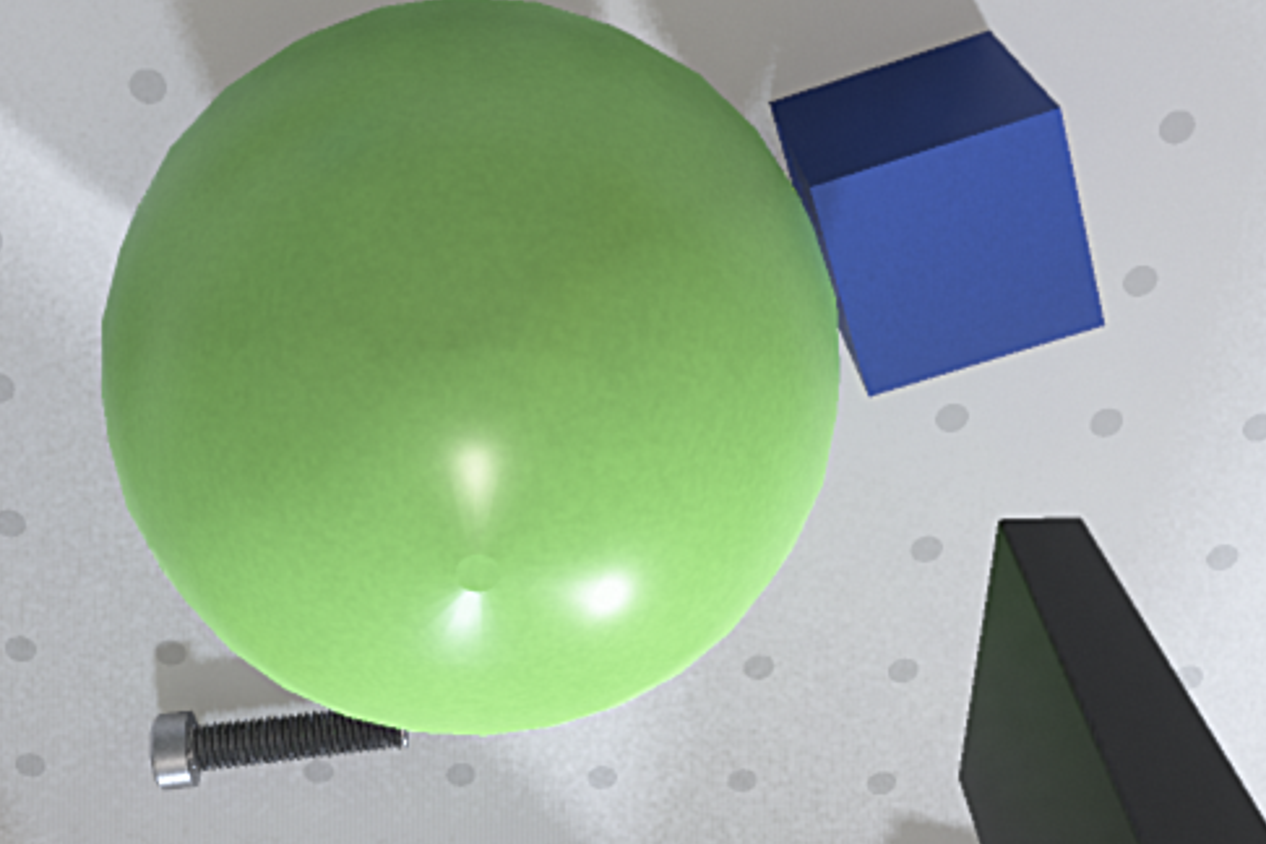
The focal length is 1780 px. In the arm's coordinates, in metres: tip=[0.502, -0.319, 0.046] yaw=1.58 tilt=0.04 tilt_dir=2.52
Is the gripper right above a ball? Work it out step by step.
Ball: at (470, 365)
Spot straight below the gripper: (363, 555)
Gap right in the picture ≈ 0.008 m
Gap up in the picture ≈ 0.015 m
Picture right, in the arm's axes = (cos(yaw), sin(yaw)) = (cos(1.58), sin(1.58)) = (-0.009, 1.000)
Picture up, in the arm's axes = (-sin(yaw), cos(yaw)) = (-1.000, -0.009)
Move = gap right · picture right + gap up · picture up = 0.008 · (-0.009, 1.000) + 0.015 · (-1.000, -0.009) = (-0.015, 0.008) m
New position = tip + move = (0.502, -0.319) + (-0.015, 0.008) = (0.487, -0.311) m
Length of the move = √((-0.015)² + 0.008²) = 0.017 m
Lined up (within 0.02 m)? 0.017 < 0.02, so yes
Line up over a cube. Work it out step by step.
Cube: at (941, 212)
Spot straight below the gripper: (363, 555)
Gap right in the picture ≈ 0.053 m
Gap up in the picture ≈ 0.010 m
Picture right, in the arm's axes = (cos(yaw), sin(yaw)) = (cos(1.58), sin(1.58)) = (-0.009, 1.000)
Picture up, in the arm's axes = (-sin(yaw), cos(yaw)) = (-1.000, -0.009)
Move = gap right · picture right + gap up · picture up = 0.053 · (-0.009, 1.000) + 0.010 · (-1.000, -0.009) = (-0.010, 0.053) m
New position = tip + move = (0.502, -0.319) + (-0.010, 0.053) = (0.492, -0.266) m
Length of the move = √((-0.010)² + 0.053²) = 0.054 m
Lined up to begin with (within 0.02 m)? 0.054 ≥ 0.02, so no
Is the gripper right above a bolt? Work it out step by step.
Bolt: at (259, 743)
Spot straight below the gripper: (363, 555)
Gap right in the picture ≈ -0.018 m
Gap up in the picture ≈ -0.067 m
Picture right, in the arm's axes = (cos(yaw), sin(yaw)) = (cos(1.58), sin(1.58)) = (-0.009, 1.000)
Picture up, in the arm's axes = (-sin(yaw), cos(yaw)) = (-1.000, -0.009)
Move = gap right · picture right + gap up · picture up = -0.018 · (-0.009, 1.000) + (-0.067) · (-1.000, -0.009) = (0.067, -0.017) m
New position = tip + move = (0.502, -0.319) + (0.067, -0.017) = (0.569, -0.336) m
Length of the move = √(0.067² + (-0.017)²) = 0.069 m
Lined up (within 0.02 m)? 0.069 ≥ 0.02, so no
